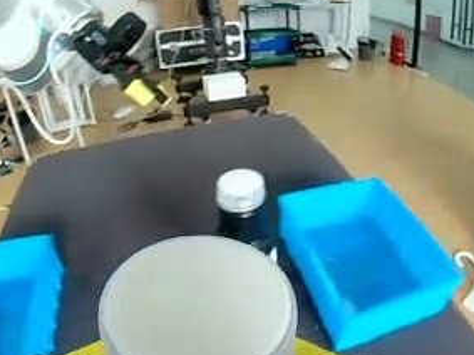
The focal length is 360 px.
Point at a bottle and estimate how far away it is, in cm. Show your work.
Pixel: (240, 188)
Edges: (220, 216), (266, 213)
Size in pixels = √((266 − 220)² + (216 − 213)²) = 46 px
Physical size ≈ 4.0 cm
Depth = focal length × physical size ÷ size in pixels = 360 × 4.0 ÷ 46 = 31.3 cm
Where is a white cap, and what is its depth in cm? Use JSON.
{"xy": [198, 310], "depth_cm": 7.3}
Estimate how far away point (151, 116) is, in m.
2.923
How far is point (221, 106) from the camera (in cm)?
260.4
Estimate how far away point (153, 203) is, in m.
0.630
